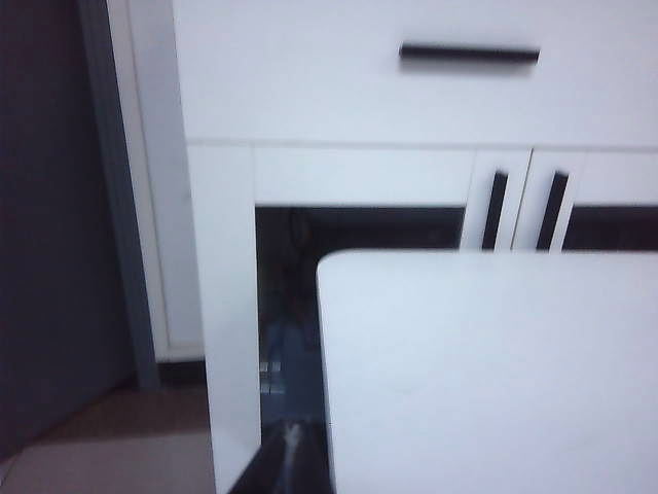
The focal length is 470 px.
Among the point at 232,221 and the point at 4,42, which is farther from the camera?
the point at 4,42

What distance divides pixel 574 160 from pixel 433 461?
1.447ft

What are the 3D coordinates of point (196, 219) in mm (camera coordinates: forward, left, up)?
(540, 163, 33)

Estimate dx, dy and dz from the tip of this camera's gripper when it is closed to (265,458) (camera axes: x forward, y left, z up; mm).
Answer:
(-12, 3, 1)

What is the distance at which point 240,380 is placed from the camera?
0.642 m

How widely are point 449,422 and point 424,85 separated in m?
0.359

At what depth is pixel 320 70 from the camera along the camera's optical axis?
0.491 meters

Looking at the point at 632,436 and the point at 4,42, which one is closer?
the point at 632,436

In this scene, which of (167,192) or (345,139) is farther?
(167,192)

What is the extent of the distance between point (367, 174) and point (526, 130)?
19.2 centimetres

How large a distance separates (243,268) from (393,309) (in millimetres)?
226

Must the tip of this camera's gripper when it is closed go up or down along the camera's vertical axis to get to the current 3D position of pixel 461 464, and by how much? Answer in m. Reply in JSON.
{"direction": "down", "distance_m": 0.085}

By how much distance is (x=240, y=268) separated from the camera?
0.572 metres

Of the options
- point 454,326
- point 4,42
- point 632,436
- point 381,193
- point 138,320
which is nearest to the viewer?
point 632,436

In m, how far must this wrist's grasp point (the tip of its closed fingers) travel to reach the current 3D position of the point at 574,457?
0.246

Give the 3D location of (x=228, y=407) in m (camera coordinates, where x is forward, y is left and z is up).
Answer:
(0.659, 0.153, -0.223)

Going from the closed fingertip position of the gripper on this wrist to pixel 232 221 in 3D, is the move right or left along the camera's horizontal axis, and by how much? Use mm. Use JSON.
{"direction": "left", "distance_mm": 114}

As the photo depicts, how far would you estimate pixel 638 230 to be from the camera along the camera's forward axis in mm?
618

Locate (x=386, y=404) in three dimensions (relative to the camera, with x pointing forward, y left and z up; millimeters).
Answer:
(309, -32, -104)

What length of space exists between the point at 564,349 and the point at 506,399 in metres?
0.091

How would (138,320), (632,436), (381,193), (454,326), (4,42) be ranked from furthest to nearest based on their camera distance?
(138,320) → (4,42) → (381,193) → (454,326) → (632,436)

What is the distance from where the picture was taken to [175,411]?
1348 mm

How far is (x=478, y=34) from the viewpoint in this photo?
49.6cm

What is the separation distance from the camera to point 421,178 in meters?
0.553

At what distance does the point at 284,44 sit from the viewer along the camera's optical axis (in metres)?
0.477

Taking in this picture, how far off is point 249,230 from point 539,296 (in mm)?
323

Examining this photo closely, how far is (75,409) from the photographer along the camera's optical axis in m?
1.308
